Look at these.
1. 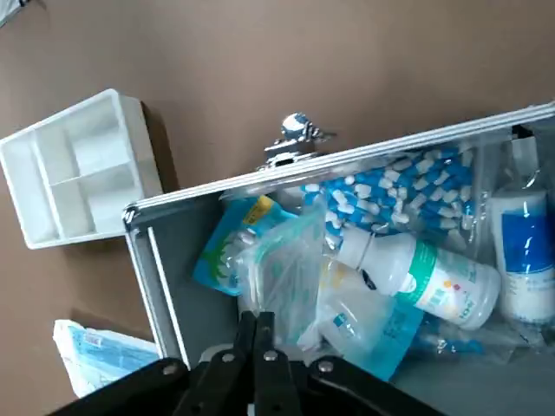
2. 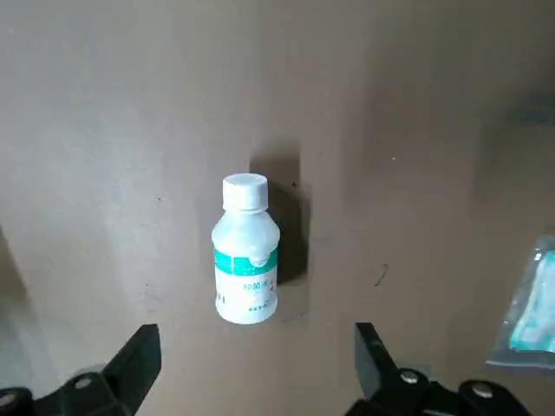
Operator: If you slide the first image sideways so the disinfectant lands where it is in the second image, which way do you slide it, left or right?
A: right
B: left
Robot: B
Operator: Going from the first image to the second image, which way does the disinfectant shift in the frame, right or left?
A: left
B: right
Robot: A
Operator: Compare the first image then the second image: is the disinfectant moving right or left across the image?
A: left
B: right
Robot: A
